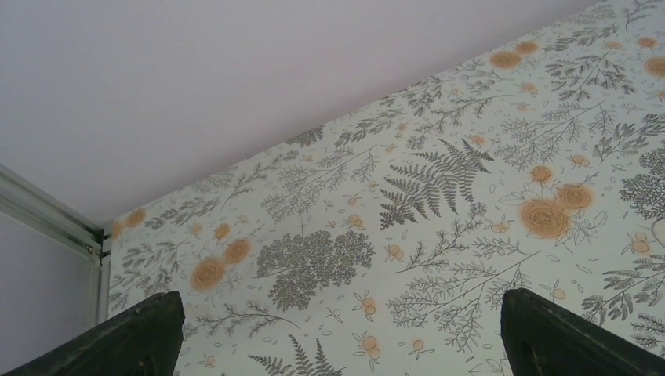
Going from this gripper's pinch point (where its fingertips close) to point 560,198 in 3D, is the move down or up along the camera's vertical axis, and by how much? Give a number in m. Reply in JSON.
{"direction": "up", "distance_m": 0.023}

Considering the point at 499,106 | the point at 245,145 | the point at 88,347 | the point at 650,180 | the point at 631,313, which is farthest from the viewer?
the point at 245,145

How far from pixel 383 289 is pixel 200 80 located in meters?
0.317

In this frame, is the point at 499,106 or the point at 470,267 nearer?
the point at 470,267

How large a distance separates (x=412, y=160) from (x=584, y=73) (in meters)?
0.259

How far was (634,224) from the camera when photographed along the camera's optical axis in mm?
314

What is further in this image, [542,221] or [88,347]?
[542,221]

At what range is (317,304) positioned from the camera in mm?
337

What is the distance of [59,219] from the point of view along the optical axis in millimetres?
437

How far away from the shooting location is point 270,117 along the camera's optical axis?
0.471 metres

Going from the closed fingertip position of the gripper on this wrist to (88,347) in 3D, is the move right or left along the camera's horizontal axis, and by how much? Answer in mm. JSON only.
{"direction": "left", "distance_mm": 47}

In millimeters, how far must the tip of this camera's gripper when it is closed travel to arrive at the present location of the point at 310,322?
253

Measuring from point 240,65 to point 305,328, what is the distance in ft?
1.009

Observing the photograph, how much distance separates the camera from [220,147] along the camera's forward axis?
1.561ft

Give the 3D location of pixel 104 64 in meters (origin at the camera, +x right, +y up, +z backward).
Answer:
(-0.244, 0.131, -0.358)

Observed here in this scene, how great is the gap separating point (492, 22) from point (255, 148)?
0.390m

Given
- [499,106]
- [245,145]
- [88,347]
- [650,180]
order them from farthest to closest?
1. [245,145]
2. [499,106]
3. [650,180]
4. [88,347]

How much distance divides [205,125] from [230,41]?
0.115 metres

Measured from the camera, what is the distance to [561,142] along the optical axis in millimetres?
385

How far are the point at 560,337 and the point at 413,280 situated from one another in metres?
0.268

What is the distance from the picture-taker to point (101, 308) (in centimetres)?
40.9

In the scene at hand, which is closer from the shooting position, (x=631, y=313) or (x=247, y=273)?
(x=631, y=313)

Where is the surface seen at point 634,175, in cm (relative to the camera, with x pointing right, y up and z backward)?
(30.7, 1.2, -34.3)

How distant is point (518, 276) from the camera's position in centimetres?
31.1

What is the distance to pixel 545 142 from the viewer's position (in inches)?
15.34

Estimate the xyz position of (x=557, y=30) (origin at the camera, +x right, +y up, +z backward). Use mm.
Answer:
(335, 235, -502)

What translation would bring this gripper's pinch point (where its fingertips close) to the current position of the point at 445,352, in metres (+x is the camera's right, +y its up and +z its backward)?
(0.094, -0.107, -0.192)
